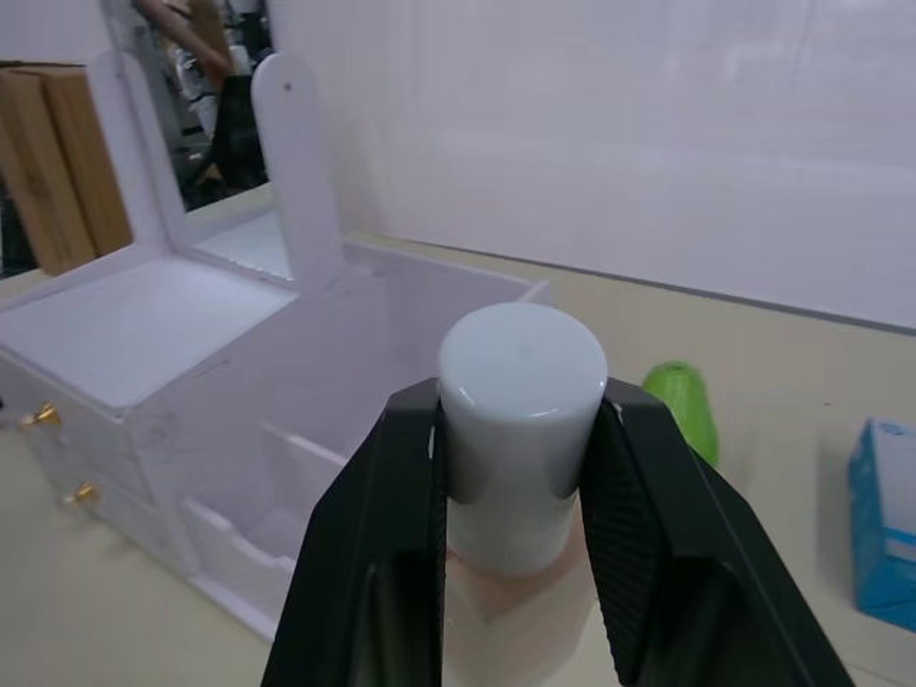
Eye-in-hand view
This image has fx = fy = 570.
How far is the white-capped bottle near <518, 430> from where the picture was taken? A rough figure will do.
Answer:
8 centimeters, roughly.
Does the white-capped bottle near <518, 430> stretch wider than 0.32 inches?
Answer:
yes
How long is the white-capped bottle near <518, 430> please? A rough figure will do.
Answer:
5 centimeters.
